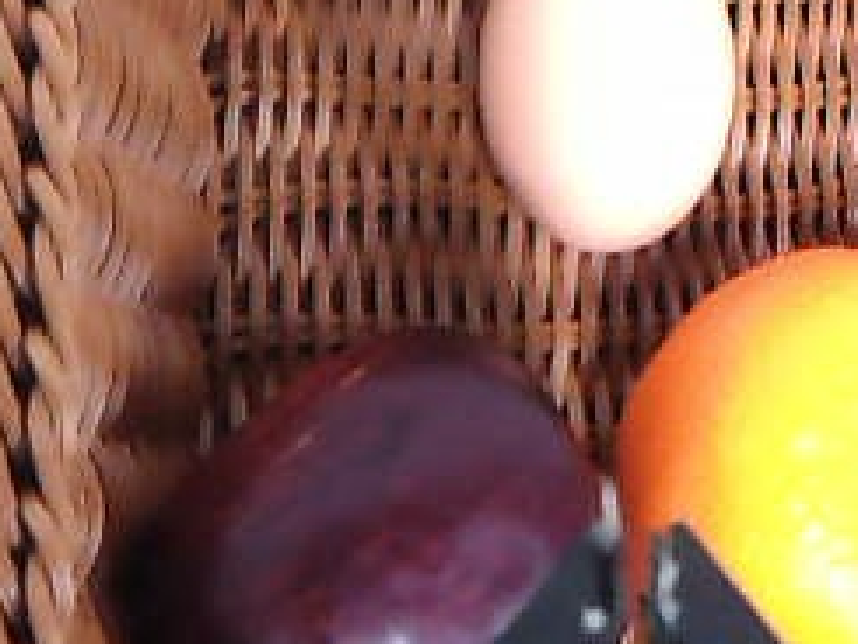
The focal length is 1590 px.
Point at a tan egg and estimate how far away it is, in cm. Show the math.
Pixel: (611, 57)
Opposite edges: (481, 75), (733, 75)
Size in the image = 733 - 481 = 252 px
True size ≈ 4.2 cm
Distance from the camera = focal length × true size / size in the image = 1590 × 4.2 / 252 = 26.5 cm
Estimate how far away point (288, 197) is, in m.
0.273
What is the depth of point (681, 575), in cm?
11.6
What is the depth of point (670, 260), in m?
0.295
